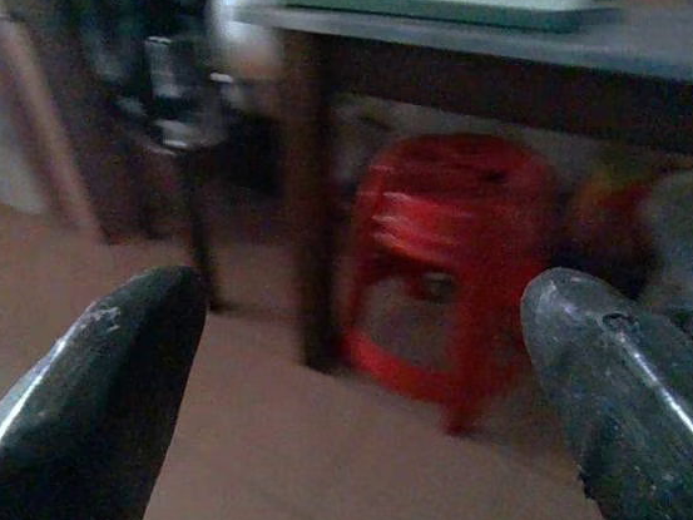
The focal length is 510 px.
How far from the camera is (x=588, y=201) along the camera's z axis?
94.5 cm

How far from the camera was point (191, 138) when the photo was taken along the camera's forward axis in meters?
0.953

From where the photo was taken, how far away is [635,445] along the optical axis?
2.60 inches

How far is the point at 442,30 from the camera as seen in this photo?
56.8 centimetres

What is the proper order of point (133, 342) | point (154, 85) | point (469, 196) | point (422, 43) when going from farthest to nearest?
point (154, 85) > point (469, 196) > point (422, 43) > point (133, 342)

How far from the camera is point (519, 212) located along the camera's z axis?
79.3 centimetres

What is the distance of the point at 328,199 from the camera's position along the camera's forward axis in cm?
84.9

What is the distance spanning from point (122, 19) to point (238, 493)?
0.935m

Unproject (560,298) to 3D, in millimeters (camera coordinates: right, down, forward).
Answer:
(37, 7, 89)

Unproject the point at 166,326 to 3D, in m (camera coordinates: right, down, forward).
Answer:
(-0.028, 0.010, 0.078)

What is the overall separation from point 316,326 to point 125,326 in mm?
920

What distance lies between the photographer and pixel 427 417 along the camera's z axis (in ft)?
3.114

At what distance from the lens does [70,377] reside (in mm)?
62

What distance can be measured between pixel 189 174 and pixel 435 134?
471 mm

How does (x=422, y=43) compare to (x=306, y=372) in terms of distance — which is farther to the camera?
(x=306, y=372)

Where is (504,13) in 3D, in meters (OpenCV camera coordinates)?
(0.168, -0.263, 0.548)

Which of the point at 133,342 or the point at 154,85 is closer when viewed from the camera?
the point at 133,342

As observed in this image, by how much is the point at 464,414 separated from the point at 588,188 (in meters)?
0.464

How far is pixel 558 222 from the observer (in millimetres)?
991

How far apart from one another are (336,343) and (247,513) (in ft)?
1.155

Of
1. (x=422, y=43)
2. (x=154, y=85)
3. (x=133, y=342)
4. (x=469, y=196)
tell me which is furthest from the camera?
(x=154, y=85)

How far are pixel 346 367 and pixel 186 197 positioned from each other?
1.544 feet
